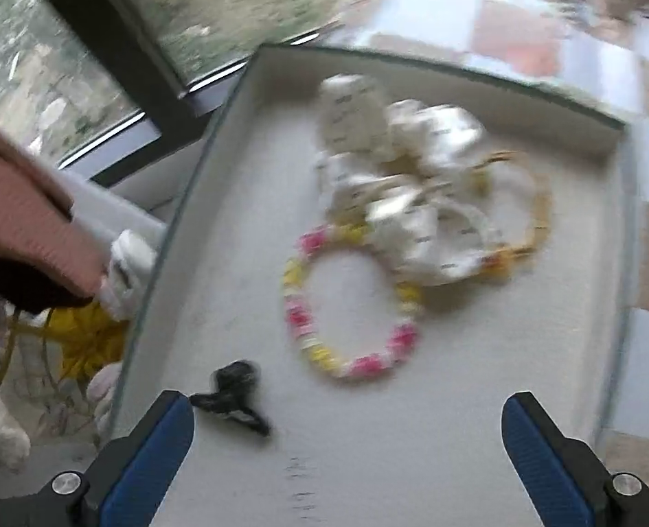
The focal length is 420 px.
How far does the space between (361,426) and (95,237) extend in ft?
2.019

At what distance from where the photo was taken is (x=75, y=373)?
75.6 centimetres

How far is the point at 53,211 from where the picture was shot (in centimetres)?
38.5

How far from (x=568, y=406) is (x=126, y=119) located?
893 millimetres

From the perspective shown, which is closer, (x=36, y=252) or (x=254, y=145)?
(x=254, y=145)

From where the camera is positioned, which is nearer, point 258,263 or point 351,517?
point 351,517

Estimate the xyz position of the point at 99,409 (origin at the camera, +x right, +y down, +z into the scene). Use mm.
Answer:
(-344, 217, 553)

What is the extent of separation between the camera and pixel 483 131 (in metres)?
0.217

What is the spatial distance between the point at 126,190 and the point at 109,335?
307 millimetres

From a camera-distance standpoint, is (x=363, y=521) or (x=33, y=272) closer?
(x=363, y=521)

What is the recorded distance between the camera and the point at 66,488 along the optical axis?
65 mm

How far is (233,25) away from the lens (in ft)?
4.700

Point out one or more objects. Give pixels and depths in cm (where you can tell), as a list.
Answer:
- shallow white tray (232, 132): 22.1 cm
- pink-and-yellow bead bracelet (349, 305)
- polka-dot scrunchie (403, 194): 17.7 cm

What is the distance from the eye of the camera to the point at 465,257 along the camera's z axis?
0.575 feet

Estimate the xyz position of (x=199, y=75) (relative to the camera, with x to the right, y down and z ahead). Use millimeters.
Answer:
(-253, -377, 768)

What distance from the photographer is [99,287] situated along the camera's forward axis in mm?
449

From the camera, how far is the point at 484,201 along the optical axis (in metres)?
0.205

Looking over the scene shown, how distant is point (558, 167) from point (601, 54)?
0.119 meters
